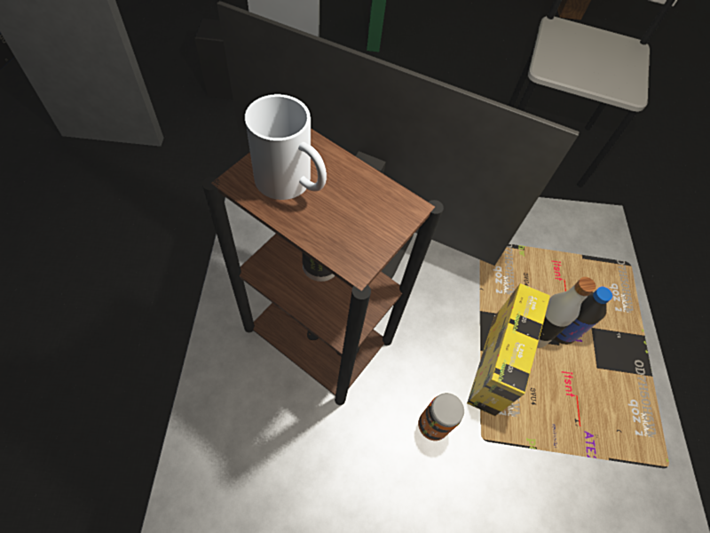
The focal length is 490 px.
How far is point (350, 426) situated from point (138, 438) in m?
0.896

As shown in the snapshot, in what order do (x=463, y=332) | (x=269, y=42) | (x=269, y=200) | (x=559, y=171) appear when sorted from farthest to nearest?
(x=559, y=171), (x=463, y=332), (x=269, y=42), (x=269, y=200)

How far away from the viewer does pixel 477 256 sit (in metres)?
1.009

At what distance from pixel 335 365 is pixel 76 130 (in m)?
1.723

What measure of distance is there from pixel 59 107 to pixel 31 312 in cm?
82.9

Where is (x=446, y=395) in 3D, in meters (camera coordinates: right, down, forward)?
(0.159, 0.224, 0.850)

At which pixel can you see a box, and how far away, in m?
[509, 351], 0.864 m

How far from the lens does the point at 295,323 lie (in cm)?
101.9

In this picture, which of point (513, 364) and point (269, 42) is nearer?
point (269, 42)

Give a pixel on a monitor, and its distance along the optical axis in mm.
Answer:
[403,129], 825 mm

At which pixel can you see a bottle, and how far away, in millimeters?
(564, 309), 911 millimeters

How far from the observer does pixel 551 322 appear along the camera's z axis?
94.5cm

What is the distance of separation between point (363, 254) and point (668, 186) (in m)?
2.181

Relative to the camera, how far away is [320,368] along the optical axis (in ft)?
3.200

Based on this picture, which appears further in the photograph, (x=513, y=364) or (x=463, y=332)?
(x=463, y=332)

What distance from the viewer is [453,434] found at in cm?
93.9

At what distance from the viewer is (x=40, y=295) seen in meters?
1.713

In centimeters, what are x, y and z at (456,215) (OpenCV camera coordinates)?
(19.4, -9.8, 93.8)

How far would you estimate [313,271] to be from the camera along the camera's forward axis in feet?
2.602

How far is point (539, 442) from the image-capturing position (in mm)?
943
